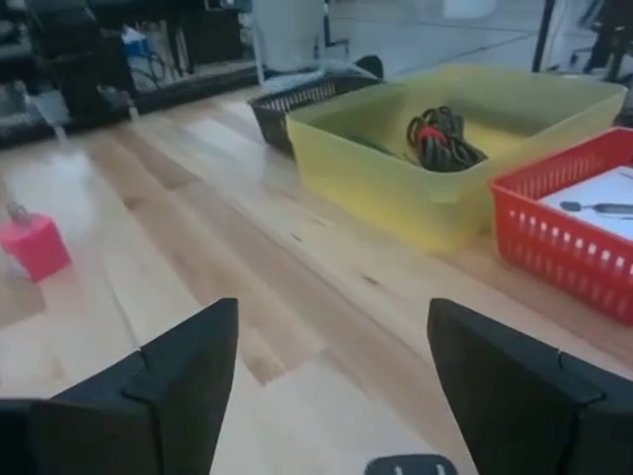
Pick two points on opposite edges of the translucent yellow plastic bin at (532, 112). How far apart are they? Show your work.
True size ≈ 27.0 cm
Opposite edges: (316, 193), (618, 113)
Size in the image = √((618 − 316)² + (193 − 113)²) = 312 px
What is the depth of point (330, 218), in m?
0.365
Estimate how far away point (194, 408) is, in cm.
7.4
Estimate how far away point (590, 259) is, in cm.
23.6
